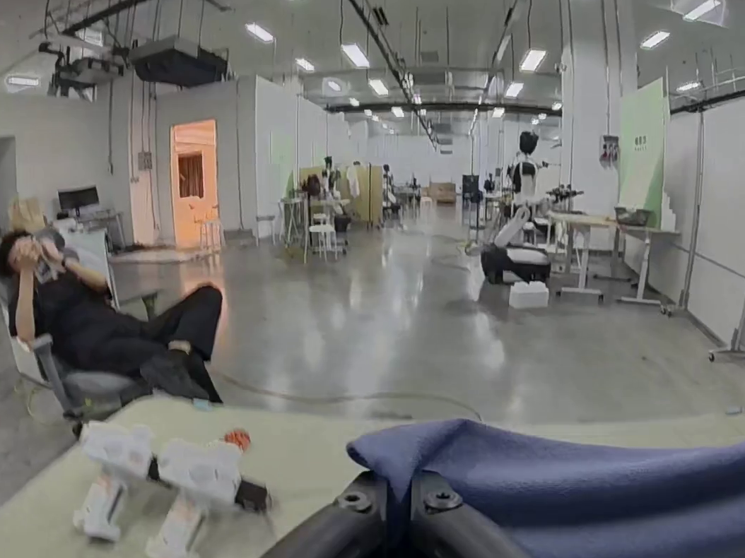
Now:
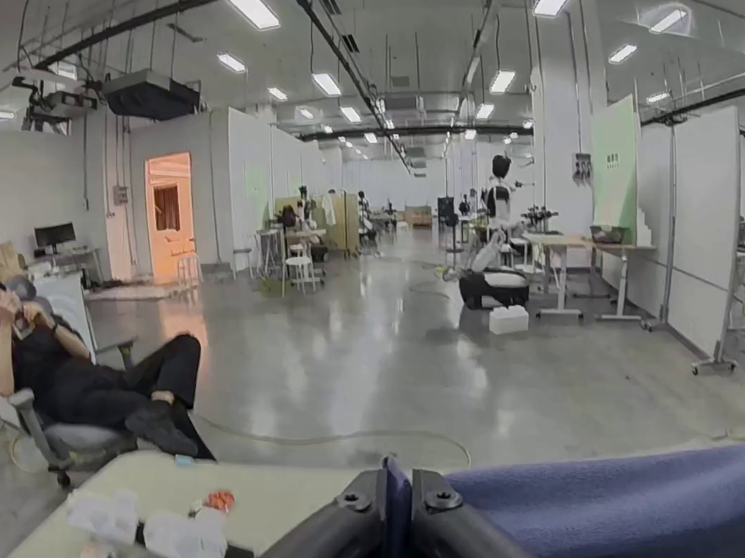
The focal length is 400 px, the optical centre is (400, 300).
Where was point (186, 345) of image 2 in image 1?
[207, 297]
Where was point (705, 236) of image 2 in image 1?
[728, 225]
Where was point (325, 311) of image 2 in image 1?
[346, 279]
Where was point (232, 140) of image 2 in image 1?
[259, 108]
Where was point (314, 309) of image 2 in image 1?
[334, 277]
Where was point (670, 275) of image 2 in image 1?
[692, 261]
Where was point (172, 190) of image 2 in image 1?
[196, 157]
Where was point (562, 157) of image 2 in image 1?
[590, 138]
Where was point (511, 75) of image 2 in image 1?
[541, 55]
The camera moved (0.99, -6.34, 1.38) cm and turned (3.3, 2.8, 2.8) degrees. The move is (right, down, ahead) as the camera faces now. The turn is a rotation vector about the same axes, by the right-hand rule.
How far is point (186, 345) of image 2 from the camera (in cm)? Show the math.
Match in image 1: (207, 297)
Lens distortion: too large to triangulate
Estimated depth ~ 132.6 cm
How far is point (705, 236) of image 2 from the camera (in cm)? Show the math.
Match in image 1: (728, 225)
Lens distortion: too large to triangulate
Estimated depth ~ 234.3 cm
